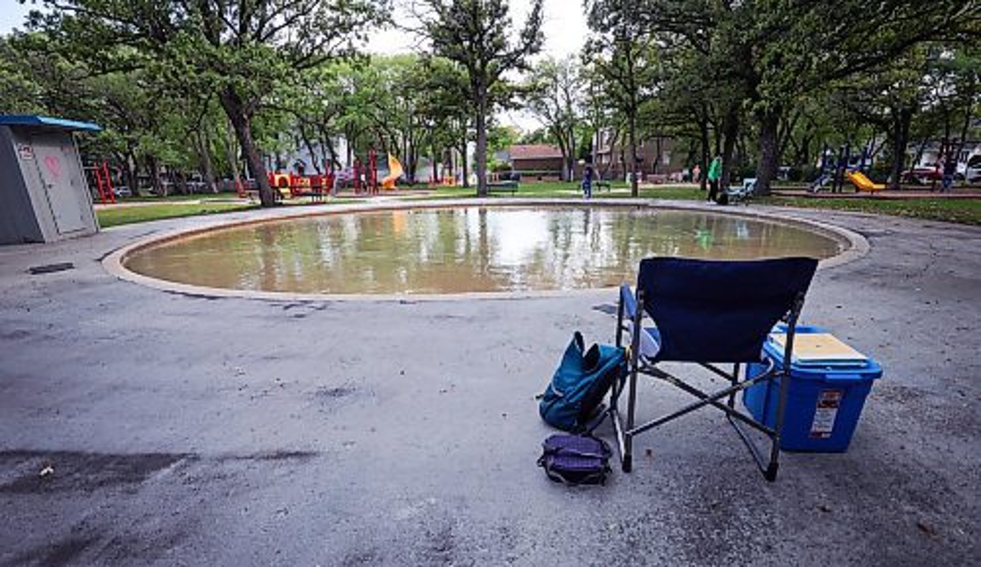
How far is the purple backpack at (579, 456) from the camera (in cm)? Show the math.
Edge pixels: (537, 459), (610, 458)
Actual size ≈ 34.2 cm
Size in pixels = √((610 − 537)² + (459 − 458)²) = 73 px
Focal length ≈ 480 px
Distance = focal length × actual size ÷ size in pixels = 480 × 34.2 ÷ 73 = 224.9 cm
